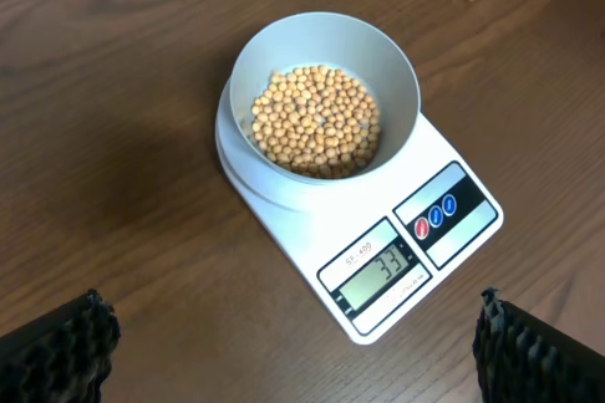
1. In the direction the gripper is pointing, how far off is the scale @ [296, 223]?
0.173 m
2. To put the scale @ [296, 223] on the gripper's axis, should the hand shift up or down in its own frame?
down
